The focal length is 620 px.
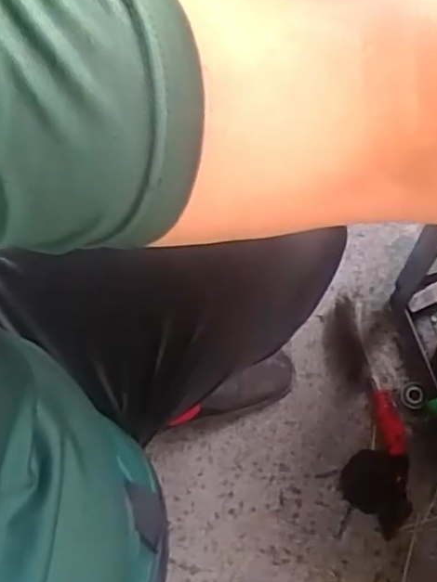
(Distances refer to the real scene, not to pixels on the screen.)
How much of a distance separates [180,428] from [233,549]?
0.183 meters

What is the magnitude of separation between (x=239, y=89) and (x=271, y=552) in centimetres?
74.2

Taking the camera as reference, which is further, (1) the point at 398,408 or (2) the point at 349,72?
(1) the point at 398,408

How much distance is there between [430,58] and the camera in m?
0.214

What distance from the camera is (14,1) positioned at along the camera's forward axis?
20.4 cm

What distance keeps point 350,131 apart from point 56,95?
0.099m

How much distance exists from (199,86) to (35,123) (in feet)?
0.177

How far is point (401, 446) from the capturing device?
837 mm

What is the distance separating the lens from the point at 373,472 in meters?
0.836

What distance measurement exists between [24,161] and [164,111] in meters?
0.048

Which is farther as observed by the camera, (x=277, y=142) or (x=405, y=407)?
(x=405, y=407)

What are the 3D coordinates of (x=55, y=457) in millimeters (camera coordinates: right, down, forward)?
(-94, 98, 373)

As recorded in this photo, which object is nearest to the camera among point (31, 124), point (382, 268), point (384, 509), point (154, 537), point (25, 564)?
point (31, 124)

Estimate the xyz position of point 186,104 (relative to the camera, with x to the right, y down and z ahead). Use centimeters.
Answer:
(-1.0, -6.2, 21.7)

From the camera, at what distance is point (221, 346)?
49.2 cm

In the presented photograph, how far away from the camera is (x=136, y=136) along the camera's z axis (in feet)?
0.714

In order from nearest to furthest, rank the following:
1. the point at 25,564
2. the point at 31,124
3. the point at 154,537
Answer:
the point at 31,124 → the point at 25,564 → the point at 154,537

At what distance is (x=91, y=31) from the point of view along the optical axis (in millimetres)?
211

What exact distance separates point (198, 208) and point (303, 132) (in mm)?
49

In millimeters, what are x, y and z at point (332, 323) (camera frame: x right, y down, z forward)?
(172, 49, 915)

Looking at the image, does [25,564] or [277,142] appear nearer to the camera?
[277,142]

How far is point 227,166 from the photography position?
0.753 feet

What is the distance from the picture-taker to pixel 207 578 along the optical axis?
2.700 feet
